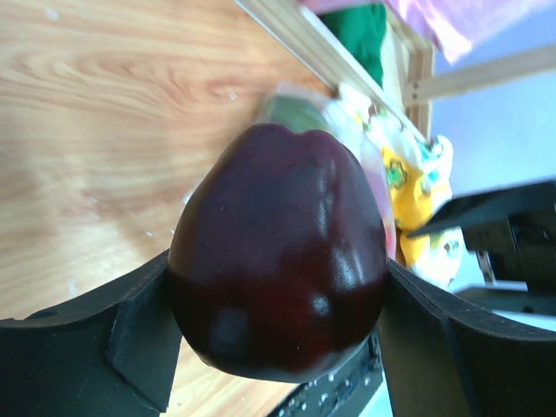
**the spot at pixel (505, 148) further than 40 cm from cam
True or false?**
True

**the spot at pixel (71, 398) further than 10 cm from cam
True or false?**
False

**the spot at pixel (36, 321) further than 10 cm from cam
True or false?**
False

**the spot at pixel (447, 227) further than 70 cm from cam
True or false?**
False

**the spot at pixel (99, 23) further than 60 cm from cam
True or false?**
False

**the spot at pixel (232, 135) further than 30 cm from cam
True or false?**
True

